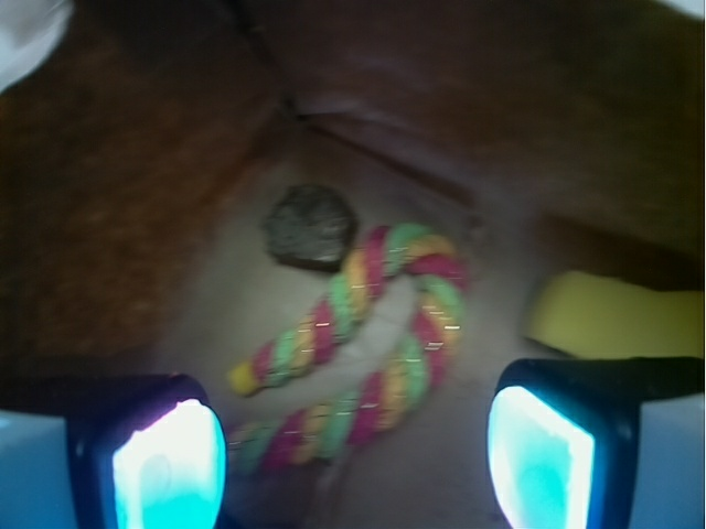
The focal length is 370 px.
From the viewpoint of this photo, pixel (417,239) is 15 cm away.
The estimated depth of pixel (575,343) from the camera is 13 cm.
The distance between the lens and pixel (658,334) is 12 cm.
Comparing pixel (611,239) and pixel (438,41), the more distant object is pixel (611,239).
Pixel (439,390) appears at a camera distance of 15 cm.
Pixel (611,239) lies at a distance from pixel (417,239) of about 8 cm.
